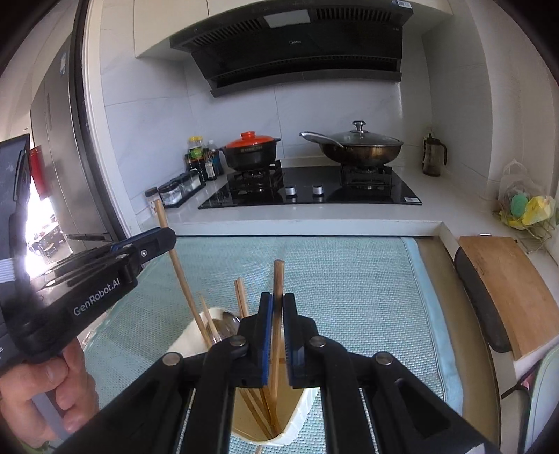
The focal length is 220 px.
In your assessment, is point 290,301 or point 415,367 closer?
point 290,301

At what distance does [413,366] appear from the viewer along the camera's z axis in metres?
0.25

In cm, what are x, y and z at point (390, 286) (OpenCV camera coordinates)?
(24.0, 9.4, 40.1)

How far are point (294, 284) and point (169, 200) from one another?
641 mm

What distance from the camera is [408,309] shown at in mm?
344

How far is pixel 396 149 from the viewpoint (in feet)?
1.96

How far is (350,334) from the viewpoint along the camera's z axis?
1.088 ft

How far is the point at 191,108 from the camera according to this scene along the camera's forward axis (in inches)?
38.33

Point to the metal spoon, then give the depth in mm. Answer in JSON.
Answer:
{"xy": [230, 321], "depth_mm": 248}

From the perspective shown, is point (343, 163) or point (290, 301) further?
point (343, 163)

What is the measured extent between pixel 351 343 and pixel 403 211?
16.23 inches

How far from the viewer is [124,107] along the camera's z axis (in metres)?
0.56

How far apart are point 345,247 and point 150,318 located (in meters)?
0.51

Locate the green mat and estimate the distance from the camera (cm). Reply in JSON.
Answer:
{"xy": [349, 280], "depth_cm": 43.9}

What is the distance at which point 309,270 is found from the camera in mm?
483

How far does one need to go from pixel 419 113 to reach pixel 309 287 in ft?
3.29

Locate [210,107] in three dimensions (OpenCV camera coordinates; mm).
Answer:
(-359, -727, 958)

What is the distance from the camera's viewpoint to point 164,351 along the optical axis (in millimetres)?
340

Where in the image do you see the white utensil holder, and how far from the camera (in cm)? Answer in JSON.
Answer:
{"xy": [189, 340], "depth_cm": 23.1}

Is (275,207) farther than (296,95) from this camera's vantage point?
No
